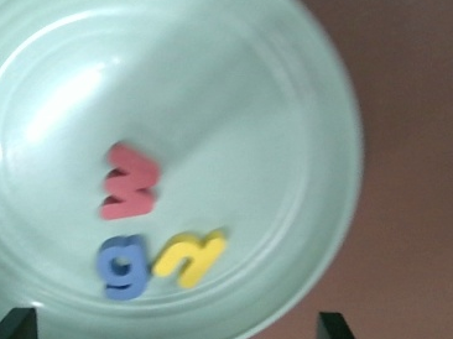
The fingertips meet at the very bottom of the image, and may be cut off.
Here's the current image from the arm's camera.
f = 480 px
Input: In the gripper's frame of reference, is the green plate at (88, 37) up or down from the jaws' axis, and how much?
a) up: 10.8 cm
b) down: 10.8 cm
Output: a
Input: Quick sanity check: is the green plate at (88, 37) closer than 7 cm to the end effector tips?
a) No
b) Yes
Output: a
